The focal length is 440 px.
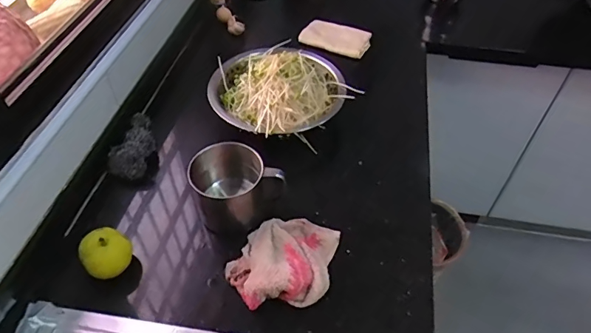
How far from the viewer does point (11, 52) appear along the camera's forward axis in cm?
69.2

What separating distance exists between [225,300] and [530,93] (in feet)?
3.592

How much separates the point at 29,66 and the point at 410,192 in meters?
0.672

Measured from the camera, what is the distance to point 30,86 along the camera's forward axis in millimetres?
627

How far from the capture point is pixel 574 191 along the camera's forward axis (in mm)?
1603

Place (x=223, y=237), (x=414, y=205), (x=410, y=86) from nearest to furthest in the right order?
1. (x=223, y=237)
2. (x=414, y=205)
3. (x=410, y=86)

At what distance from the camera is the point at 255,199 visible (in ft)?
2.495

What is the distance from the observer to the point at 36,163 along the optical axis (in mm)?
659

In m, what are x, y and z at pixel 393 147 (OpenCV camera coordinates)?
(0.187, -0.036, 0.835)

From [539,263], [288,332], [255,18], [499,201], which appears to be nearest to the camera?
[288,332]

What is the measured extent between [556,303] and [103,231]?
59.68 inches

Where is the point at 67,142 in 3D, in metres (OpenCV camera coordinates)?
(-0.375, -0.040, 0.718)

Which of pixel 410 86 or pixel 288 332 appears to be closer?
pixel 288 332

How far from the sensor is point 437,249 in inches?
51.91

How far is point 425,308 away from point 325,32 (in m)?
0.753

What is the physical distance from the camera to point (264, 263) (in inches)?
24.76

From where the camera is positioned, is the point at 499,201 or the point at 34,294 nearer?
the point at 34,294

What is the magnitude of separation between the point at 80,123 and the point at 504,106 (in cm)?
121.4

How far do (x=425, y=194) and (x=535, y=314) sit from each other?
100.4cm

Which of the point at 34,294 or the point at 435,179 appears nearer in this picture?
the point at 34,294

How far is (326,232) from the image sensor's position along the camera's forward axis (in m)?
0.716

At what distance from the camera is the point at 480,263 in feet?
5.129

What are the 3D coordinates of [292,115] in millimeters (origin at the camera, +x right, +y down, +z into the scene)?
(-6, -96, 819)
